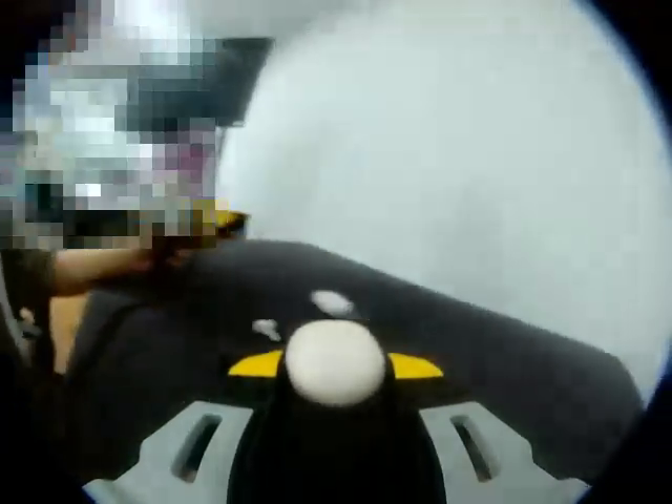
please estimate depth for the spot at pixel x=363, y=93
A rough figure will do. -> Around 69 centimeters.
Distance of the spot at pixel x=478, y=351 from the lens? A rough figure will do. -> 25 centimeters from the camera.
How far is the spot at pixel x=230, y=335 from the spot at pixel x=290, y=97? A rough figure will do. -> Approximately 133 centimeters.
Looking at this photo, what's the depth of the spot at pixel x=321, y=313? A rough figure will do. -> Roughly 32 centimeters.
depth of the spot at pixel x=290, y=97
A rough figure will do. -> Somewhere near 106 centimeters.
